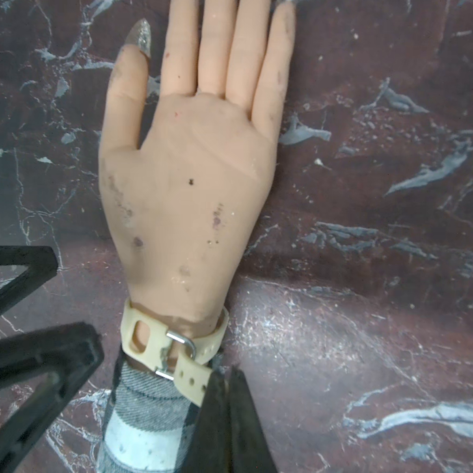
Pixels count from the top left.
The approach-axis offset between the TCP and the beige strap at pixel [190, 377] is 0.8 cm.
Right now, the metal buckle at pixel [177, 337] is 3.4 cm from the gripper tips.
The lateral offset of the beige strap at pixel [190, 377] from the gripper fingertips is 1.4 cm to the left.
